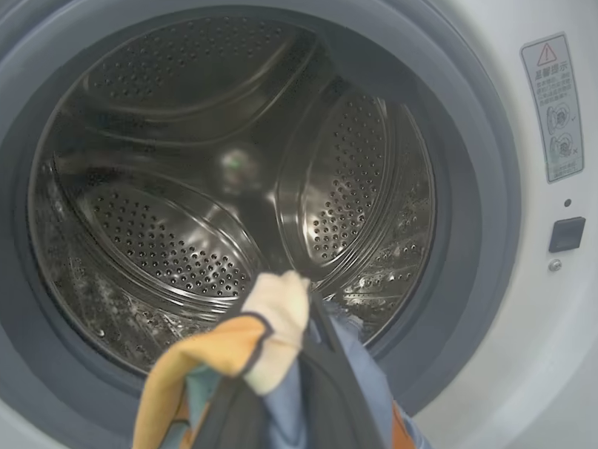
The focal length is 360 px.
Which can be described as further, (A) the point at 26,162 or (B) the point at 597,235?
(B) the point at 597,235

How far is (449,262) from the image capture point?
0.862 ft

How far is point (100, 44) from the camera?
15.2 centimetres

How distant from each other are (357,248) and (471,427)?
0.349 metres

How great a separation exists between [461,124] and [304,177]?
0.349 meters

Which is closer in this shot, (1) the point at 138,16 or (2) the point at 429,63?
(1) the point at 138,16

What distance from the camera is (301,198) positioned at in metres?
0.544

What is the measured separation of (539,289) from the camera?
9.89 inches

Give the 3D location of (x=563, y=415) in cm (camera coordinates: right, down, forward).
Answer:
(21.4, 15.5, 28.6)

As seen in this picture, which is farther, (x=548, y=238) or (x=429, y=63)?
(x=548, y=238)

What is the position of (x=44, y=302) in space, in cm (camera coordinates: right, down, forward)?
(-17.6, 5.4, 24.4)

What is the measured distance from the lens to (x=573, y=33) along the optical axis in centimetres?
18.3

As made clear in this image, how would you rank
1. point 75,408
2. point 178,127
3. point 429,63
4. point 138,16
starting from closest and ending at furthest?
point 138,16 → point 429,63 → point 75,408 → point 178,127

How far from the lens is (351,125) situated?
1.696 ft

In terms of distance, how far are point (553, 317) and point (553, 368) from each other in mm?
43

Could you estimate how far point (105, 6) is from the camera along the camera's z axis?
5.58 inches

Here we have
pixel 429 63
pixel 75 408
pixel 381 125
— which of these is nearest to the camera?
pixel 429 63

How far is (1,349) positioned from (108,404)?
9.1cm

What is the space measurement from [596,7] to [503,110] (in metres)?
0.063

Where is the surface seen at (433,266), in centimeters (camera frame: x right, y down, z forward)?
(10.3, 3.2, 28.0)

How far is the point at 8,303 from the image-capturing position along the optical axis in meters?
0.194

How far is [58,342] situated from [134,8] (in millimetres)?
219

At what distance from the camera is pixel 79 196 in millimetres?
481
